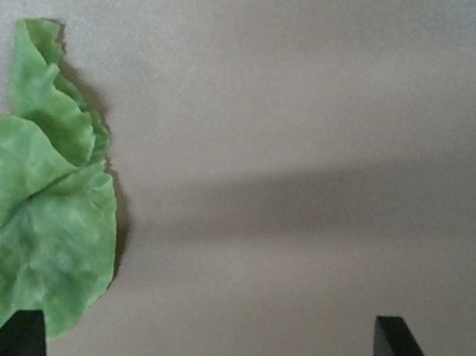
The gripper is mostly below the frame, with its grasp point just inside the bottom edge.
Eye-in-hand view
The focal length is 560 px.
The side of the gripper that the thin wrinkled green lettuce leaf at x=9, y=198 is on is the left.
Viewed through the wrist-mounted camera, the thin wrinkled green lettuce leaf at x=9, y=198 is displaced vertically from the gripper's boresight by 1.0 inches up.
